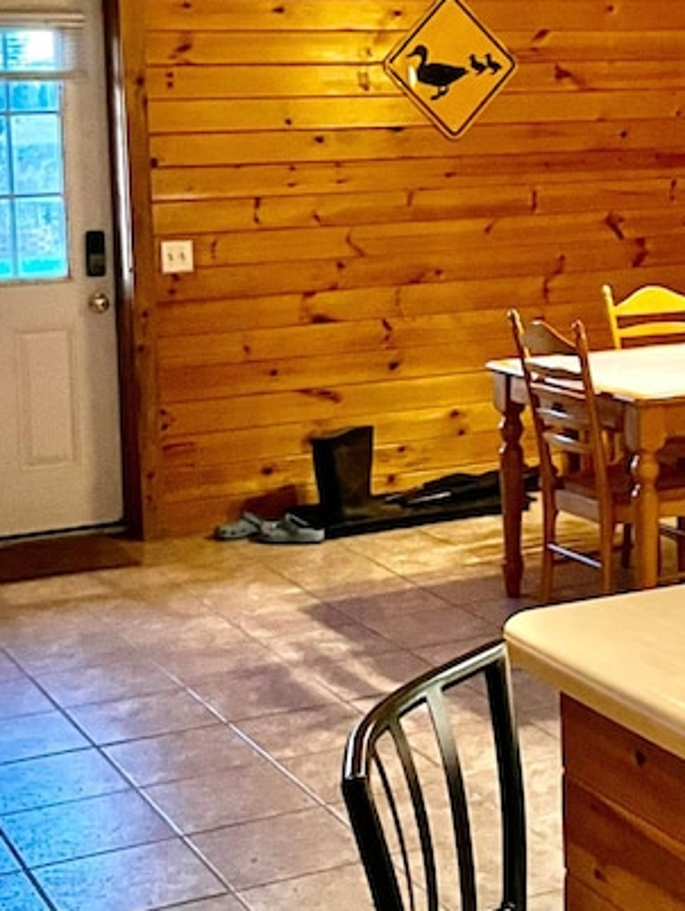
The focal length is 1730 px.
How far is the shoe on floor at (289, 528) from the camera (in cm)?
615.2
